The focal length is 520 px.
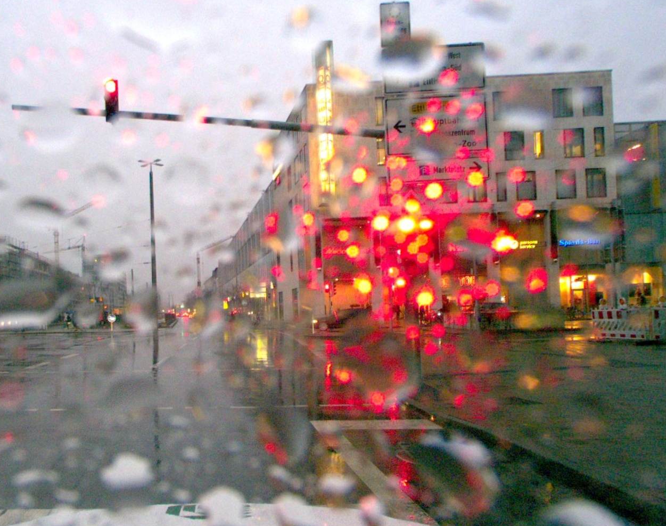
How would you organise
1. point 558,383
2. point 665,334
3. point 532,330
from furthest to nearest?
point 532,330 > point 665,334 > point 558,383

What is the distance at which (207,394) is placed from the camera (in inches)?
347

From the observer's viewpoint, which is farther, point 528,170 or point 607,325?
point 607,325

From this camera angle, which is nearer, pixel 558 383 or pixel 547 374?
pixel 558 383

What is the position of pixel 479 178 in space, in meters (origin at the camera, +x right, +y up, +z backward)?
(2.75, 1.64, -11.67)

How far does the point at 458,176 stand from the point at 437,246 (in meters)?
37.3

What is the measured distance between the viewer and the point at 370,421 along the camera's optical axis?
7.00 meters

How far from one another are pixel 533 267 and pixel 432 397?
4792 cm

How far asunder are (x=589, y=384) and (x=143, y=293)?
33165mm

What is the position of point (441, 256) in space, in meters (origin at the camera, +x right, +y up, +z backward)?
(8.71, 0.35, -48.59)

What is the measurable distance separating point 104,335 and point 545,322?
1106 inches

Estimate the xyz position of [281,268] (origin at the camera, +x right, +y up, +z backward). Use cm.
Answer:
(-626, -61, -6031)

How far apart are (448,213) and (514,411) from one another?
42488mm

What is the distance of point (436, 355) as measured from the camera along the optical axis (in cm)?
1554

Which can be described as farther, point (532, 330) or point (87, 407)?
point (532, 330)

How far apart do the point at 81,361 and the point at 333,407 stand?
33085mm

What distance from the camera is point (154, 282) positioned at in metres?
43.3

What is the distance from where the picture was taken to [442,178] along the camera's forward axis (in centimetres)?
1155

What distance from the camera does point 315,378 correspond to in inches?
1789

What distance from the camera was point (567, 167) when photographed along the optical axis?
37.5ft

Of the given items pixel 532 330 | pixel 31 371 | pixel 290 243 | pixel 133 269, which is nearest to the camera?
pixel 31 371

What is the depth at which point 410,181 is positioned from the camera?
1146 centimetres

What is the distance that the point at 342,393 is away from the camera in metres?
9.25
